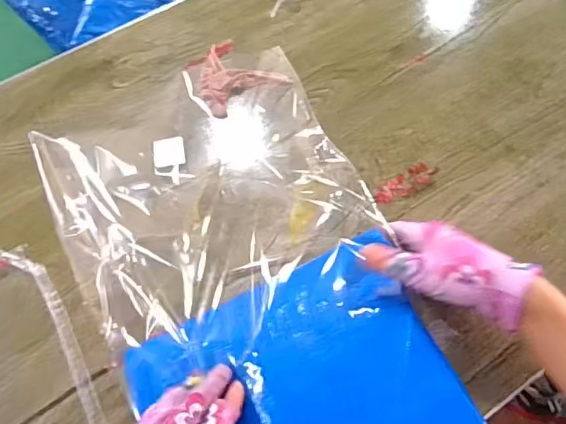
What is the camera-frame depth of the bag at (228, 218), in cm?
46.5
